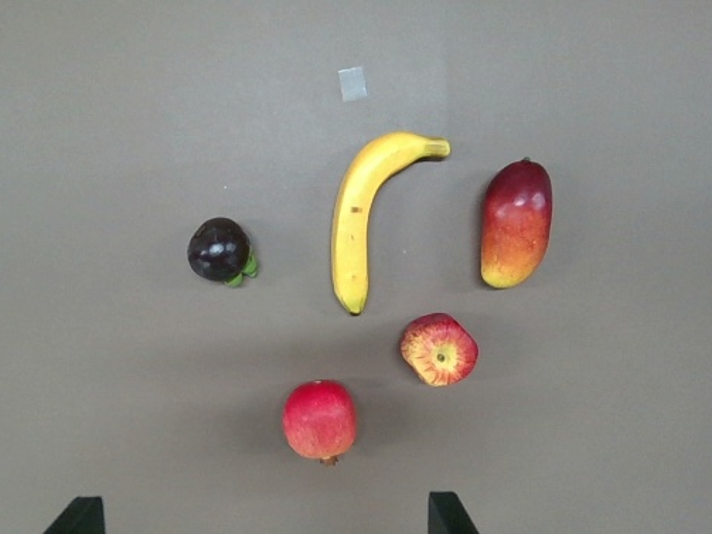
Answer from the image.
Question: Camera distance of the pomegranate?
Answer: ~530 millimeters

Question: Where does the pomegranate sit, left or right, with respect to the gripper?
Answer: Right

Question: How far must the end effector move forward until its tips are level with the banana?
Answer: ~370 millimeters

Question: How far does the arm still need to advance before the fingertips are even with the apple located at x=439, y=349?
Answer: ~353 millimeters

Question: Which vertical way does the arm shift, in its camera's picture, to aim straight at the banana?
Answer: Up

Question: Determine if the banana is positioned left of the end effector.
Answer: No

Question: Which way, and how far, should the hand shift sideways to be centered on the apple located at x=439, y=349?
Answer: Right by 137 millimeters

